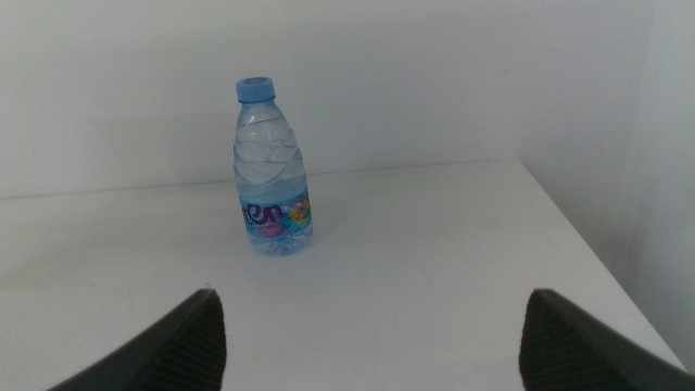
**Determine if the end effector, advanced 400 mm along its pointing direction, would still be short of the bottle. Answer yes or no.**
No.

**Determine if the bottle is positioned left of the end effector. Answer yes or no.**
Yes.

